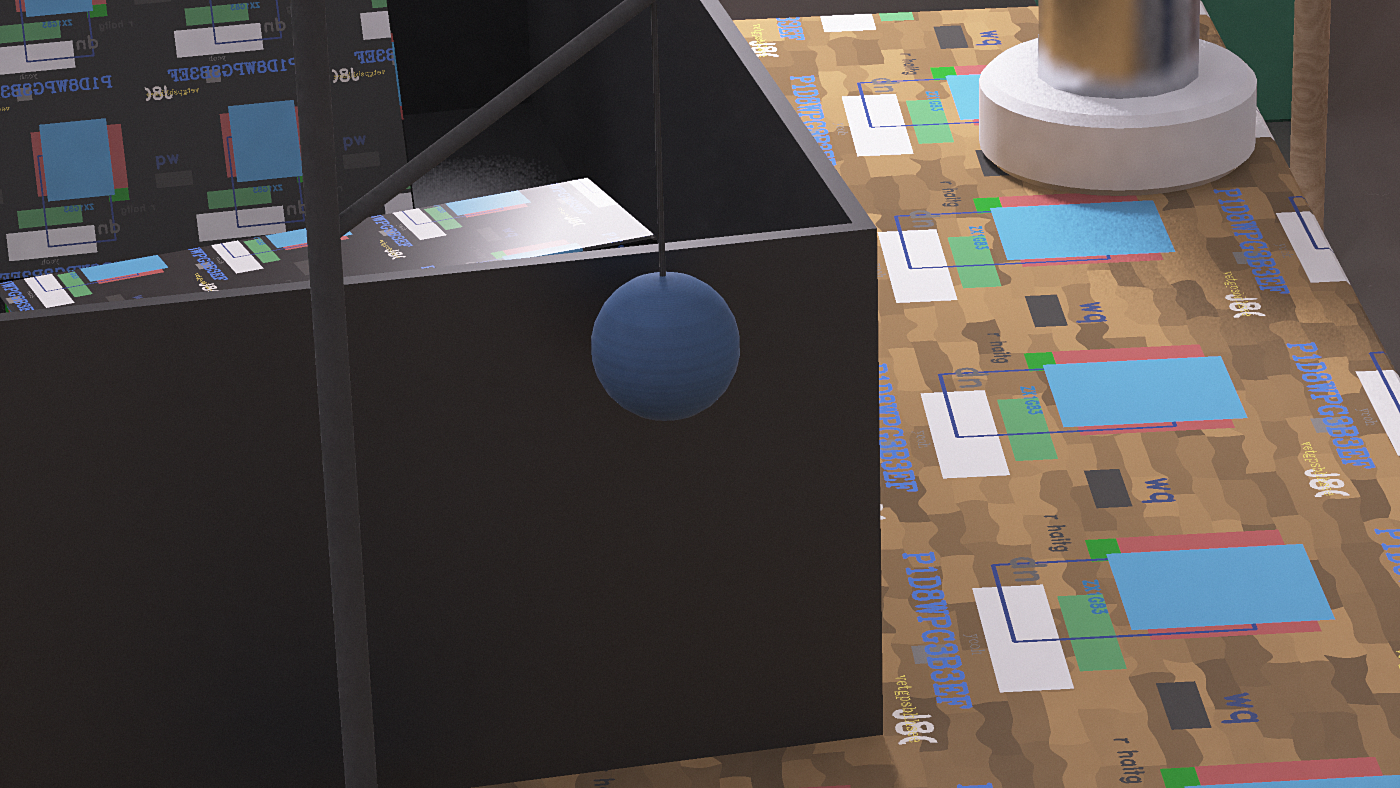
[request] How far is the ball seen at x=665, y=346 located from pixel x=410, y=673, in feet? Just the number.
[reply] 0.5
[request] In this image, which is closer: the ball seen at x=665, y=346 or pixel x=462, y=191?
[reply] ball seen at x=665, y=346
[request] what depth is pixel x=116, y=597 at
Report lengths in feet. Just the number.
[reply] 4.1
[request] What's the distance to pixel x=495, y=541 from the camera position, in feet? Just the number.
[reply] 4.2
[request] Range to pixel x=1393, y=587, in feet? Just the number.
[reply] 4.6
